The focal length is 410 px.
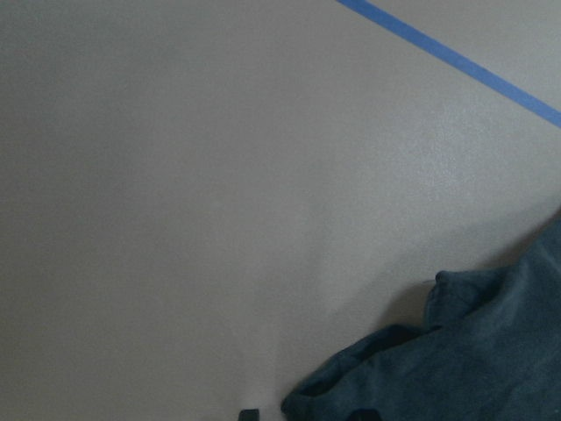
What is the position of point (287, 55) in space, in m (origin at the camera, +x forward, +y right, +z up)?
(0.207, 0.003, 0.080)

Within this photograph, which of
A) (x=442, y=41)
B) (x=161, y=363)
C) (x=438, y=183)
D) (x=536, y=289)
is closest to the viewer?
(x=161, y=363)

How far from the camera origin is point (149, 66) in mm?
190

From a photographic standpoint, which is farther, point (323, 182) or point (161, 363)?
point (323, 182)

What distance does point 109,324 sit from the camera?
0.533ft

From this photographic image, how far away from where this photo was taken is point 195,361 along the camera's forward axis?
0.166 meters

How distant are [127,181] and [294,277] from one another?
84mm

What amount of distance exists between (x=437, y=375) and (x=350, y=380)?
37 mm

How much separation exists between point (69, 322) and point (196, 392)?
5.7 centimetres

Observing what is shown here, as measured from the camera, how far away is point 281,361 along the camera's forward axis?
17.3 cm

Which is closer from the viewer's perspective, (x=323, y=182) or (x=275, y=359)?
(x=275, y=359)

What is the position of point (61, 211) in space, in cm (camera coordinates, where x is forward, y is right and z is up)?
(16.8, -9.0, 0.0)

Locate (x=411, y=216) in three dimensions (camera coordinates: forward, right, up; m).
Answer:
(0.202, 0.065, -0.002)

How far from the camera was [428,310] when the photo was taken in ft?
0.598

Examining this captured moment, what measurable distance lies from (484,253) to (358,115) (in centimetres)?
9.4

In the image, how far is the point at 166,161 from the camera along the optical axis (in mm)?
182

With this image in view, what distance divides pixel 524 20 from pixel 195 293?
251mm

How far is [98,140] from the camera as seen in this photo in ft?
0.582

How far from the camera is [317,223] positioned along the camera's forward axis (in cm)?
19.1

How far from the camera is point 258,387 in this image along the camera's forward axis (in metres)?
0.169

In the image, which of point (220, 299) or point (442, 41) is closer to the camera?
point (220, 299)

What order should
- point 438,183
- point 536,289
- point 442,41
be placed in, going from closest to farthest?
point 536,289 → point 438,183 → point 442,41

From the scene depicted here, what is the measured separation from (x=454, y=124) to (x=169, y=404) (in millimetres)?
194
